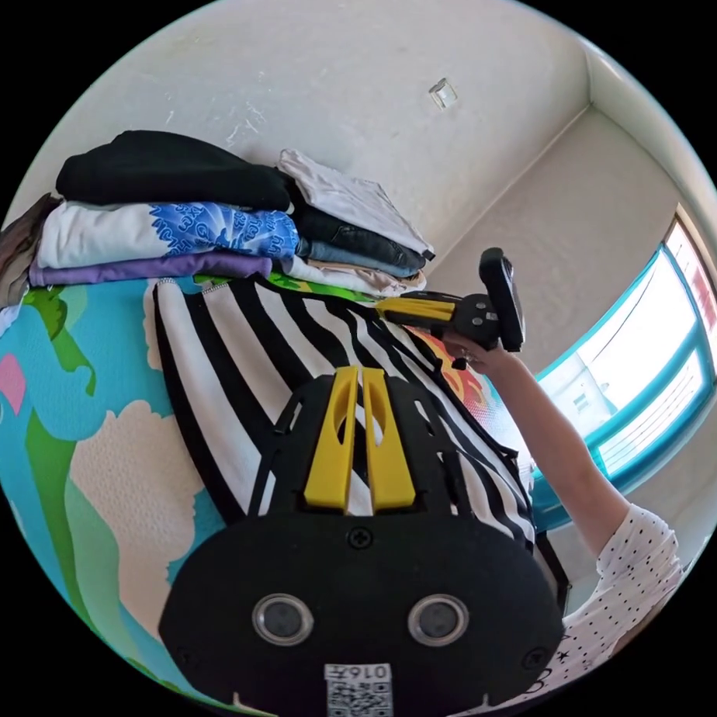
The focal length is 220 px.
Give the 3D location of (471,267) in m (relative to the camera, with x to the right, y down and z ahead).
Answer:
(0.934, -0.767, 1.590)

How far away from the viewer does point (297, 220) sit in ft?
1.156

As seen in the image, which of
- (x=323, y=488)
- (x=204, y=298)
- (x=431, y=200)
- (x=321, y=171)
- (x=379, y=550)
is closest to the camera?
(x=379, y=550)

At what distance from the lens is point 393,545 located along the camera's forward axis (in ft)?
0.137

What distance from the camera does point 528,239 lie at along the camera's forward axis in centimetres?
123.4

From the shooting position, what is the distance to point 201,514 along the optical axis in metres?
0.123

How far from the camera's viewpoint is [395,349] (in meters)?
0.422

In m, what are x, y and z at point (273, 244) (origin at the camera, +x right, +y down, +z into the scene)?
(-0.131, -0.176, 0.297)

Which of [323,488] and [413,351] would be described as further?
[413,351]

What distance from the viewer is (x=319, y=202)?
0.330 metres

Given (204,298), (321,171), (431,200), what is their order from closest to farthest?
(204,298) → (321,171) → (431,200)

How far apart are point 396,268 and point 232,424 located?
1.825ft

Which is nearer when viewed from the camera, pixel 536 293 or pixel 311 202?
pixel 311 202

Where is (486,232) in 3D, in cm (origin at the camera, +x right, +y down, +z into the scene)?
(103.2, -104.1, 143.5)

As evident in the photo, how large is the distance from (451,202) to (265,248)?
1.376 m

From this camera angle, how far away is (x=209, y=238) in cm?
22.8

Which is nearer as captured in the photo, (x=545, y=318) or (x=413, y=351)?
(x=413, y=351)

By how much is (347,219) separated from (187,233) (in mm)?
290

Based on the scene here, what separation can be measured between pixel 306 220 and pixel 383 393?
1.270 feet

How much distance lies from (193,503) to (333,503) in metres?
0.163

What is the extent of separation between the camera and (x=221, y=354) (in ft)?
0.675

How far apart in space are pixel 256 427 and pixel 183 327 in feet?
0.442

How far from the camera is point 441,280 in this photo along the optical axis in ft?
5.828
